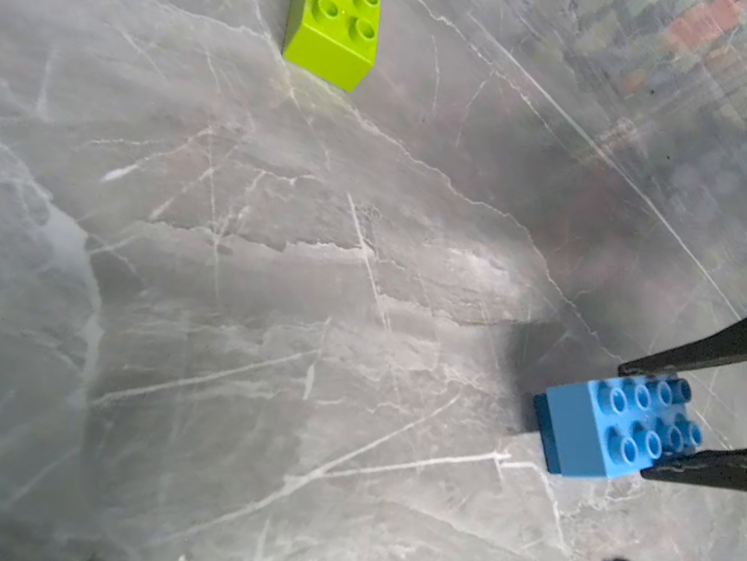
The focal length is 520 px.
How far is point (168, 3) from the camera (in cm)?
18.5
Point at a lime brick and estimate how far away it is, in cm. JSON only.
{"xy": [331, 40], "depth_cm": 19.6}
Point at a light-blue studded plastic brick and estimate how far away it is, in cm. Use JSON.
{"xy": [612, 424], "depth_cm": 19.5}
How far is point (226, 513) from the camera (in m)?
0.152
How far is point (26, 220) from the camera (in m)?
0.144
